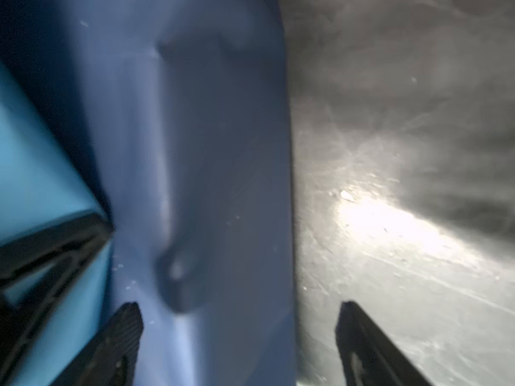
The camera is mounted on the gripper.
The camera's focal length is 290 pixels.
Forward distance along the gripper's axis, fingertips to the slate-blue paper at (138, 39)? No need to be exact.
2 centimeters
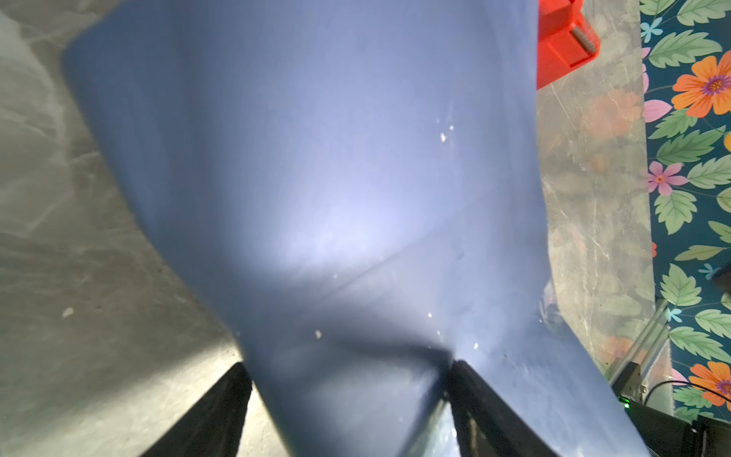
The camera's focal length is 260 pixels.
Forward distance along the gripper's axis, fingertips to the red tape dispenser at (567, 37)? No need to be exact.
13 centimeters
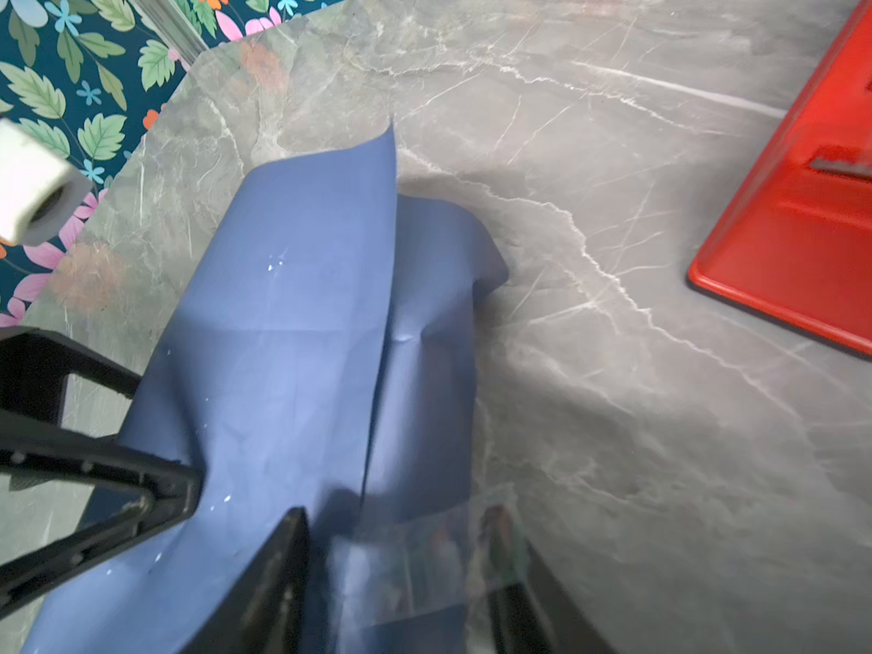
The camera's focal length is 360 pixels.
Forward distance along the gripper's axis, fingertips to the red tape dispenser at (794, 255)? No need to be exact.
5 centimeters
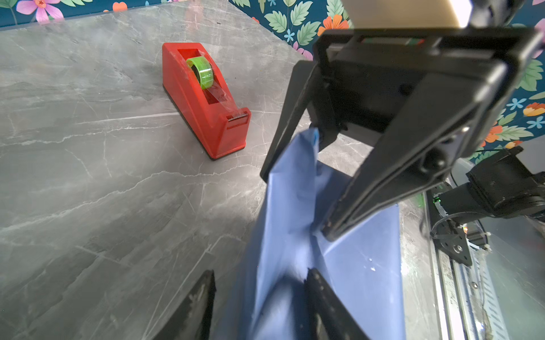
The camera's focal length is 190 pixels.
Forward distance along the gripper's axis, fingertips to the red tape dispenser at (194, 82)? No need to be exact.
21 centimeters
